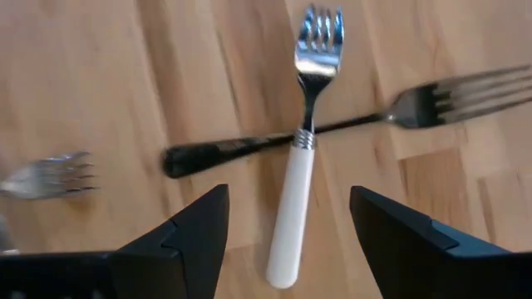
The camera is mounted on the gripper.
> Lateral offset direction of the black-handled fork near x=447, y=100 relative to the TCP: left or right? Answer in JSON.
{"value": "right"}
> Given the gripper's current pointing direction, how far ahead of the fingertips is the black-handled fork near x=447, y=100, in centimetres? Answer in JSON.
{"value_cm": 6.1}
